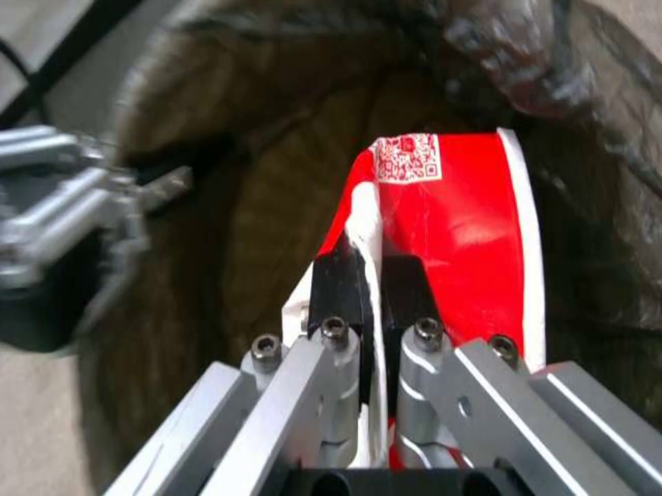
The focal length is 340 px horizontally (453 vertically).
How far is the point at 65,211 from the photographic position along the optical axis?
168mm

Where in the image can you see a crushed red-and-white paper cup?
(455, 227)

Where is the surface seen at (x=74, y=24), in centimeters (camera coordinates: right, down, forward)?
(-47.9, -31.2, 61.3)

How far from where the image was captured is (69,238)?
0.168 m

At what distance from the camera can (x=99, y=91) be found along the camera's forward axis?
0.727 m

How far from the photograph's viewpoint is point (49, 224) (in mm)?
162

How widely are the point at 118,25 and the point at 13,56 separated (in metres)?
0.178

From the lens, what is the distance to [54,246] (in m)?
0.162

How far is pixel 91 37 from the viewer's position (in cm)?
65.1

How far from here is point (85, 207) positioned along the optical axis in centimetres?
17.3

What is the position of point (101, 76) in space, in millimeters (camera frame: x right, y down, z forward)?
(-493, -276, 704)

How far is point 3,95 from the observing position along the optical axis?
60.1 cm
